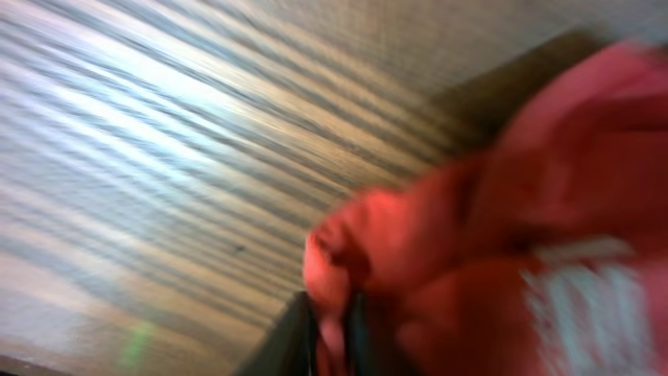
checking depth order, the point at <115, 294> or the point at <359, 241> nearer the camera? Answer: the point at <359, 241>
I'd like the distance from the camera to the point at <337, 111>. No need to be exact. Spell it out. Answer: nine centimetres
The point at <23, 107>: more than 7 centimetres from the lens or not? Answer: yep
